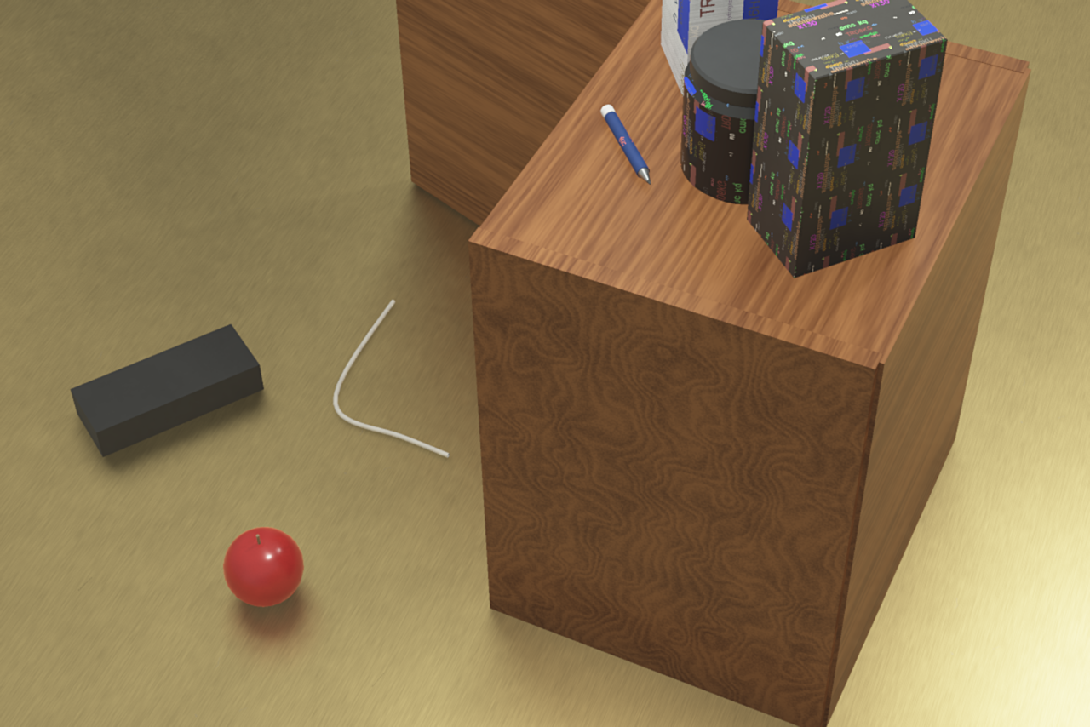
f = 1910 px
What's the range from the camera to the block at 167,389 (metres)? A rough figure will do.
=> 1.7
What's the range from the camera to the box at 842,129 (metres)? A rough figure will do.
=> 1.2
What's the range from the camera to point 530,474 (metres)? A rough figure will do.
=> 1.4
